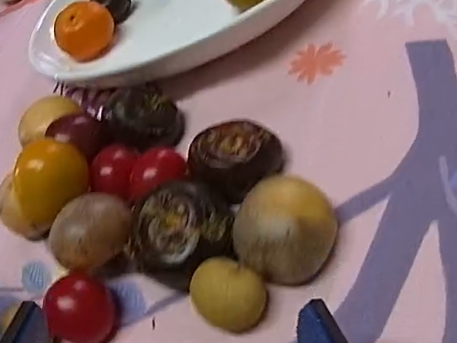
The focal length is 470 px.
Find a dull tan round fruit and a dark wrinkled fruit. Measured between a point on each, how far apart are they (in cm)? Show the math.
Dull tan round fruit: at (285, 230), depth ≈ 16.3 cm
Dark wrinkled fruit: at (234, 155), depth ≈ 20.3 cm
Difference in the image plane ≈ 3.3 cm
Depth difference = 20.3 - 16.3 = 4.0 cm
Straight-line distance = sqrt(difference in the image plane^2 + depth difference^2) = sqrt(3.3^2 + 4.0^2) = 5.2 cm
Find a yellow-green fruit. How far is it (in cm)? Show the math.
Position in the image: (225, 292)
Opposite edges: (192, 276), (263, 313)
Apparent size = sqrt((263 - 192)^2 + (313 - 276)^2) = 80 px
Actual size ≈ 3.0 cm
Distance from the camera = focal length * actual size / apparent size = 470 * 3.0 / 80 = 17.6 cm
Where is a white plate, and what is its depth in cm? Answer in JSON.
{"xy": [170, 20], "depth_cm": 33.0}
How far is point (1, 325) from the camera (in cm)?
23.1
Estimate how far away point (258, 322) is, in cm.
17.3
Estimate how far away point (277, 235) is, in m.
0.164
